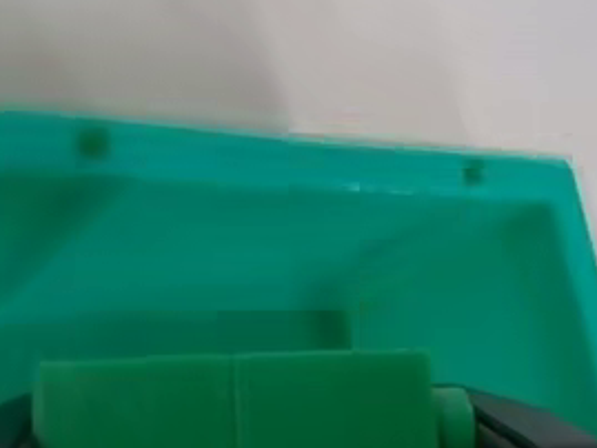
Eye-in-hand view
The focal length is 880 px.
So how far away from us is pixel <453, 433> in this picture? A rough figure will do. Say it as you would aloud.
Nine centimetres.
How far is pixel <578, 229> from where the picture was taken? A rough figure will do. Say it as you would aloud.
Twenty centimetres.
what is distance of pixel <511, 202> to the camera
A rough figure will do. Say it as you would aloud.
Eighteen centimetres.
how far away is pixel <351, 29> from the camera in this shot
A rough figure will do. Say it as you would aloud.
Twenty-nine centimetres.
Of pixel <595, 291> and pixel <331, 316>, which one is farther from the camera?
Pixel <331, 316>.
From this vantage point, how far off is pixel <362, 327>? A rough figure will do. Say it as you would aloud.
Twenty-four centimetres.
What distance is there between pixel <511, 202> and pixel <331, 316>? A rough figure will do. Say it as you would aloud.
Seven centimetres.
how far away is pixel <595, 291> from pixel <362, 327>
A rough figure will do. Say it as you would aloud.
Six centimetres.
